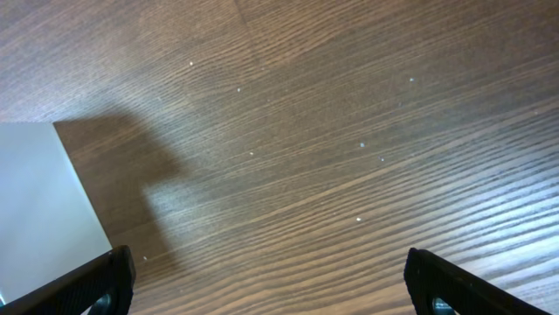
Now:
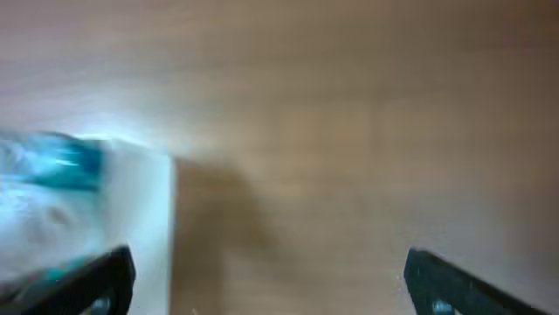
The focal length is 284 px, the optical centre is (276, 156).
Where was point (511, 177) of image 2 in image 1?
[421, 36]
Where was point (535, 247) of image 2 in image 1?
[460, 102]
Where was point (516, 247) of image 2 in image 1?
[442, 108]
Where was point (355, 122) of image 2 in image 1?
[245, 33]
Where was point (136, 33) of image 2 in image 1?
out of view
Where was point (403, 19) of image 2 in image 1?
out of view
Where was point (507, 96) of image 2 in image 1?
out of view
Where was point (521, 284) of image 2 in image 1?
[453, 145]
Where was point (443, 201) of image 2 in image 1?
[358, 87]
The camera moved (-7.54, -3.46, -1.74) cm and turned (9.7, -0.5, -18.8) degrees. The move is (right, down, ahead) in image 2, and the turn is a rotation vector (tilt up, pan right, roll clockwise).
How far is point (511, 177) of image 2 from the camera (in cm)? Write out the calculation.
Match in image 1: (421, 36)
Lens distortion: small
Without the rotation = (421, 36) rotated by (-9.7, 0.5, 18.8) degrees = (440, 139)
Shift in x = 440 - 511 = -71 px
Pixels from centre = 440 - 276 = 164 px
Depth = (focal length * move right - pixels from centre * move ahead) / shift = (284 * (-7.54) - 164 * (-1.74)) / (-71) = (-2141.36 - (-285.36)) / (-71) = -1856 / (-71) = 26.1 cm
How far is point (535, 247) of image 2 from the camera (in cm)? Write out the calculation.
Match in image 1: (460, 102)
Lens distortion: small
Without the rotation = (460, 102) rotated by (-9.7, 0.5, 18.8) degrees = (463, 212)
Shift in x = 463 - 535 = -72 px
Pixels from centre = 463 - 276 = 187 px
Depth = (focal length * move right - pixels from centre * move ahead) / shift = (284 * (-7.54) - 187 * (-1.74)) / (-72) = (-2141.36 - (-325.38)) / (-72) = -1815.98 / (-72) = 25.2 cm
